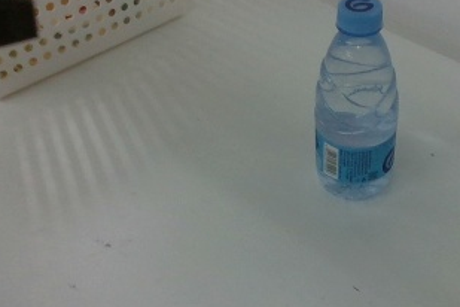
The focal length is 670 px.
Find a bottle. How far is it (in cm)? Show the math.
Location: (356, 100)
Edges: (316, 97), (398, 97)
Span in the image = 398 − 316 = 82 px
True span ≈ 6.3 cm
Depth = focal length × true span / span in the image = 670 × 6.3 / 82 = 51.5 cm
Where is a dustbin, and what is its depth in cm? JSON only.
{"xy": [76, 5], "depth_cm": 67.0}
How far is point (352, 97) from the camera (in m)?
0.505
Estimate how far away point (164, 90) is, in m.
0.678
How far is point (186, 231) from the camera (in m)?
0.544
